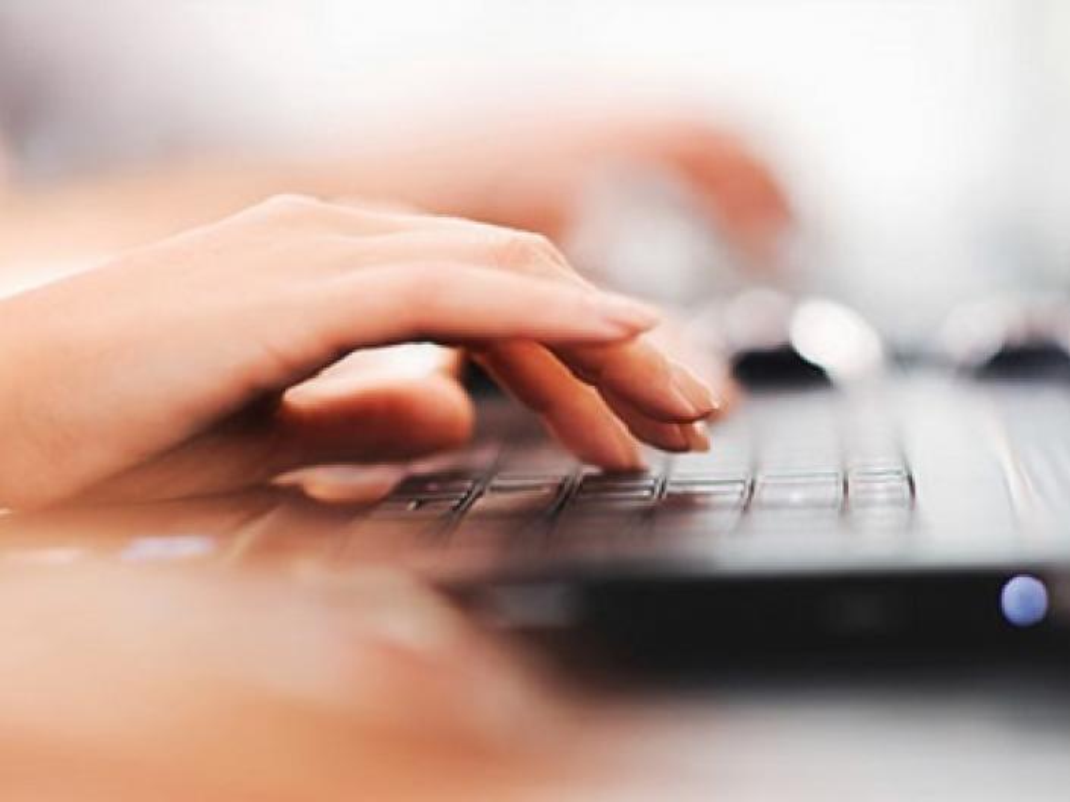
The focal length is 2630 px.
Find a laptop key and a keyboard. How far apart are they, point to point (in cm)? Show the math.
Laptop key: at (799, 492), depth: about 50.9 cm
Keyboard: at (660, 498), depth: about 51.5 cm
Offset across the image: about 2.6 cm
Depth offset = 51.5 - 50.9 = 0.6 cm
Distance = sqrt(offset across the image^2 + depth offset^2) = sqrt(2.6^2 + 0.6^2) = 2.7 cm
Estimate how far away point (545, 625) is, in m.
0.47
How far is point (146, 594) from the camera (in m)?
0.40
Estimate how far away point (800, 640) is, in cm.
46.8
